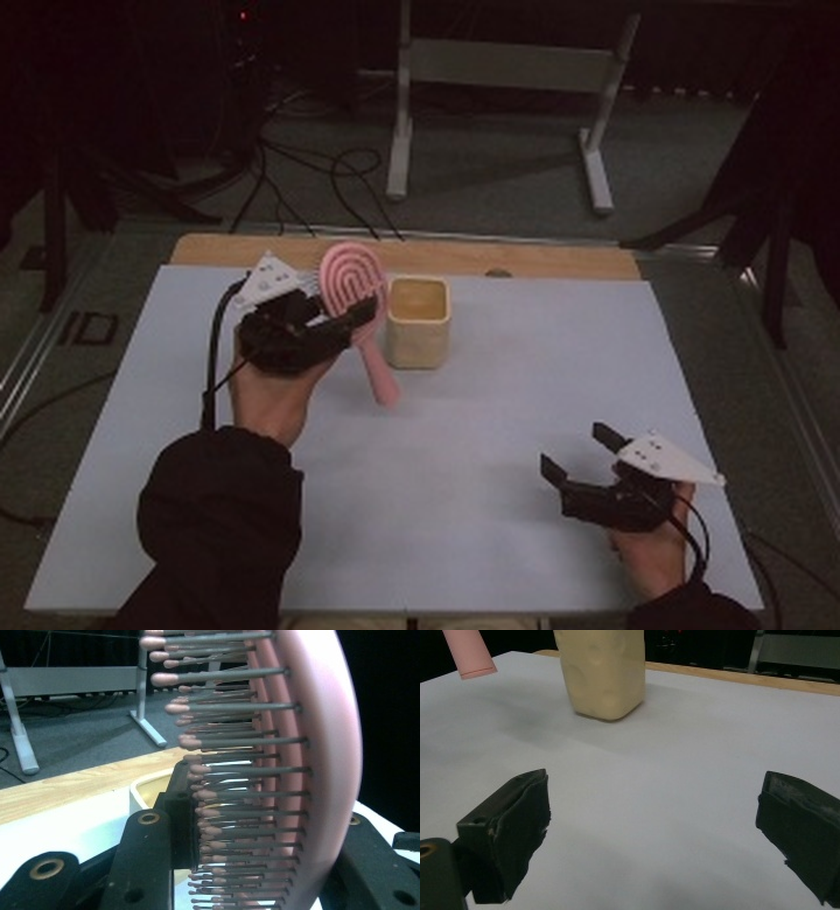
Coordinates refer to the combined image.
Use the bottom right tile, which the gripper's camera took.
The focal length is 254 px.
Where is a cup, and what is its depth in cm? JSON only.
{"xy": [605, 670], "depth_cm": 26.7}
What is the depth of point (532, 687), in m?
0.424
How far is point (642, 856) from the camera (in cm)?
17.5
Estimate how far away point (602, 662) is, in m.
0.262
